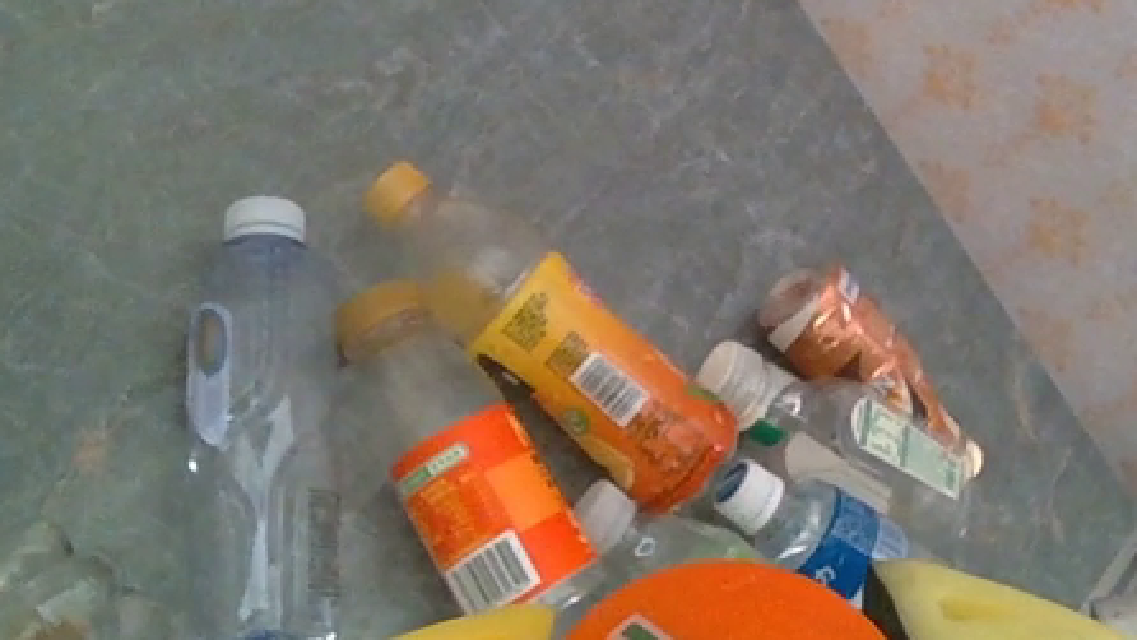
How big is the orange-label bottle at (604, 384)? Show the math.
True size ≈ 12.2 cm
Endpoints: (510, 298), (708, 479)
Size in the image = √((708 − 510)² + (479 − 298)²) = 268 px
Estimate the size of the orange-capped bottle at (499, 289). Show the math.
True size ≈ 20.2 cm
Endpoints: (378, 179), (708, 479)
Size in the image = √((708 − 378)² + (479 − 179)²) = 446 px
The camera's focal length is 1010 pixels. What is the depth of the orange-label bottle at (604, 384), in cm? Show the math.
Depth = focal length × true size ÷ size in the image = 1010 × 12.2 ÷ 268 = 46.0 cm
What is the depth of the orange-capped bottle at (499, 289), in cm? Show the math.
Depth = focal length × true size ÷ size in the image = 1010 × 20.2 ÷ 446 = 45.7 cm
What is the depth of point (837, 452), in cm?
51.6
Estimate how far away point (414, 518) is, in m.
0.409
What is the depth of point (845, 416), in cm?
52.3
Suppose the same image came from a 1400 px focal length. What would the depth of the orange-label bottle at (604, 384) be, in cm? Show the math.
Depth = focal length × true size ÷ size in the image = 1400 × 12.2 ÷ 268 = 63.7 cm
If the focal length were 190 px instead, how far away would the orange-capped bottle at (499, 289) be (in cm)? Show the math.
Depth = focal length × true size ÷ size in the image = 190 × 20.2 ÷ 446 = 8.6 cm
